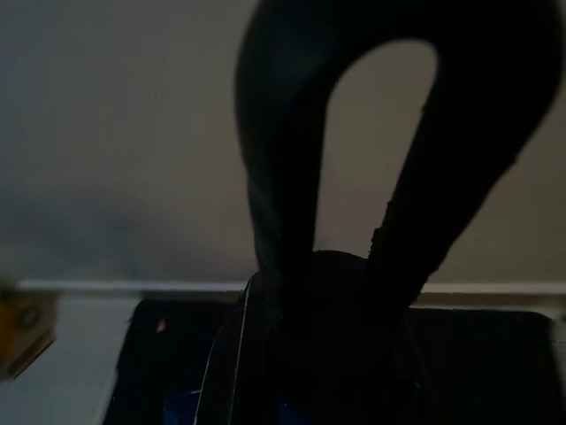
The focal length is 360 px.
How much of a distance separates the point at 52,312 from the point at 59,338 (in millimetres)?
85

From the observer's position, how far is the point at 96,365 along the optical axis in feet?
2.761

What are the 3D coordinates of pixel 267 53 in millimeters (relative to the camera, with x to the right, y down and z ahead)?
(-2, -17, 40)

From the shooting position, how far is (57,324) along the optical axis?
931mm

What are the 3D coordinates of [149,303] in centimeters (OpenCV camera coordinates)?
(-32.4, 23.4, 87.3)

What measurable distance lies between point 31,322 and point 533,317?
3.820 ft

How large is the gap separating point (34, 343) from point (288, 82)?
1.155 m

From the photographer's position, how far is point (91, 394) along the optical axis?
0.811 m

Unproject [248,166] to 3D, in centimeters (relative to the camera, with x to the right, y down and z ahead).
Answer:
(-0.5, -0.7, 5.7)

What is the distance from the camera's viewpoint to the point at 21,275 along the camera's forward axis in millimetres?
861

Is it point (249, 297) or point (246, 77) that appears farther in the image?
point (249, 297)

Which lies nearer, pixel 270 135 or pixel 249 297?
pixel 270 135

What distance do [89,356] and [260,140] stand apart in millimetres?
1001

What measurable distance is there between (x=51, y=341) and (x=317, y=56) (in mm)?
1117

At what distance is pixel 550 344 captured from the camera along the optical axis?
57.3 centimetres

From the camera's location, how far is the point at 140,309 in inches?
34.35

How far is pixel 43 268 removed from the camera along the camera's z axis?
78.6cm

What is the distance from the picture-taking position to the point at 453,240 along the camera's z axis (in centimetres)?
6.3

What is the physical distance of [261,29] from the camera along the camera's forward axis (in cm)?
3.8

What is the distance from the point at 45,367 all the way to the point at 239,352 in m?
1.066
